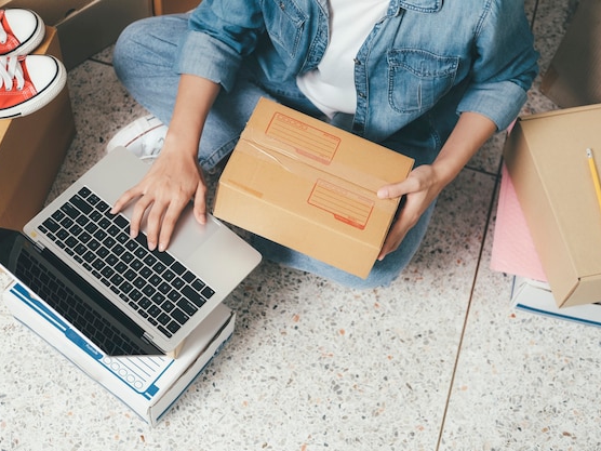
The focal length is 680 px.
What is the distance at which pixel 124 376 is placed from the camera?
3.35ft

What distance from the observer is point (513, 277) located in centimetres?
130

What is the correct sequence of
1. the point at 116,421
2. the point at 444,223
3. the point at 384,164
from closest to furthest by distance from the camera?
the point at 384,164 < the point at 116,421 < the point at 444,223

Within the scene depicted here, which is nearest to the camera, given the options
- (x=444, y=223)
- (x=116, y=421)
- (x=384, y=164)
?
(x=384, y=164)

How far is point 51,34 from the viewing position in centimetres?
114

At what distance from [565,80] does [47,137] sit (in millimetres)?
1065

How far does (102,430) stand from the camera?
1.11 metres

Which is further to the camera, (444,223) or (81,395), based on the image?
(444,223)

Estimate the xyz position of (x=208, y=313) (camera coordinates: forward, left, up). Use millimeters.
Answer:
(961, 132, -125)

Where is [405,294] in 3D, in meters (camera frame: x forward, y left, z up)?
(1.28, -0.20, -0.13)

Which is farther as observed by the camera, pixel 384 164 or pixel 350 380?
pixel 350 380

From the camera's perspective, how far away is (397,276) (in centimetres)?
122

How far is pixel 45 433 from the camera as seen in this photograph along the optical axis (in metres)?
1.09

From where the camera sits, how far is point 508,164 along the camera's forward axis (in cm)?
124

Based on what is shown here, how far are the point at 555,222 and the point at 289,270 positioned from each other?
477 millimetres

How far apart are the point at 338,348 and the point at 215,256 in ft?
1.16

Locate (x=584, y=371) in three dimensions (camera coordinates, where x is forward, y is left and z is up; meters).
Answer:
(1.25, -0.52, -0.27)

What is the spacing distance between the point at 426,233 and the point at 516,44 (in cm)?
45

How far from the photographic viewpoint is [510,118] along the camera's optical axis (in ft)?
3.47

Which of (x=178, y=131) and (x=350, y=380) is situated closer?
(x=178, y=131)

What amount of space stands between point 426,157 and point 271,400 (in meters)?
0.50

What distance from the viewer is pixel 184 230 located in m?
0.99

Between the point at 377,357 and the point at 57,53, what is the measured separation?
0.78 m
